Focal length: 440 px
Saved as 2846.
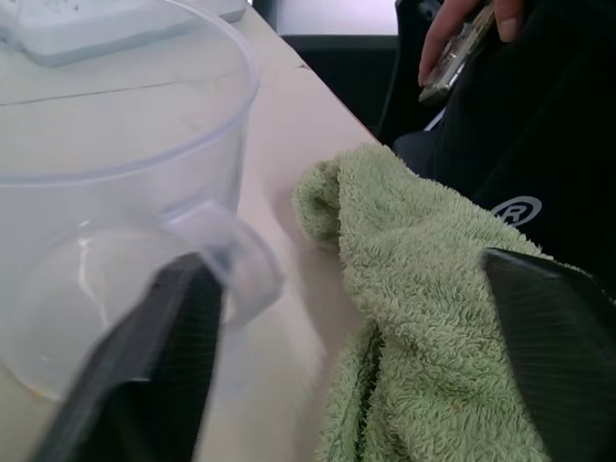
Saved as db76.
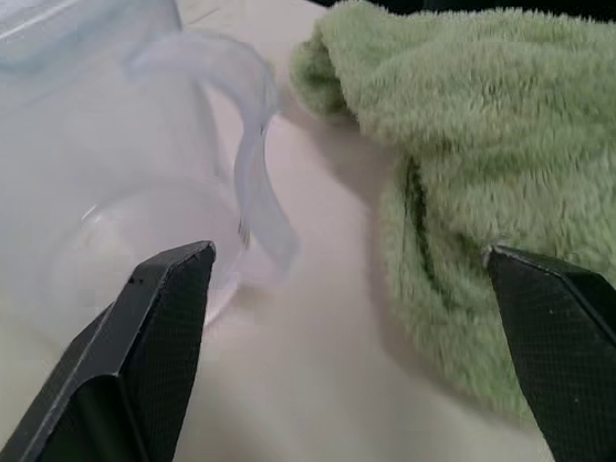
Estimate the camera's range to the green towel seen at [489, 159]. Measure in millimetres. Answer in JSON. {"result_mm": 130}
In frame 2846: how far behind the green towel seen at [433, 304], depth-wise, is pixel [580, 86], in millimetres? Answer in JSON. {"result_mm": 169}
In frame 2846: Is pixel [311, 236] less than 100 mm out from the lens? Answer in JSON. {"result": false}
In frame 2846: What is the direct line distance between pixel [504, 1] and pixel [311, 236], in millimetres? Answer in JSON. {"result_mm": 279}
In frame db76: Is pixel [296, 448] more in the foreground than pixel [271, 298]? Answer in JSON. {"result": true}
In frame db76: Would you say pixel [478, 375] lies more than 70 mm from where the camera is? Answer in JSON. {"result": true}
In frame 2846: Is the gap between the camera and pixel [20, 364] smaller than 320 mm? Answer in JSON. {"result": true}
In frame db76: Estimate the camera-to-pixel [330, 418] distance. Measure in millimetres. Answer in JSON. {"result_mm": 126}
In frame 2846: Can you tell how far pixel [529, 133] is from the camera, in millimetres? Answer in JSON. {"result_mm": 357}
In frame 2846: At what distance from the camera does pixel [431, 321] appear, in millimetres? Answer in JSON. {"result_mm": 142}
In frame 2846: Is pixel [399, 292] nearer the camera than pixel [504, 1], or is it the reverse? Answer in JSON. {"result": "pixel [399, 292]"}
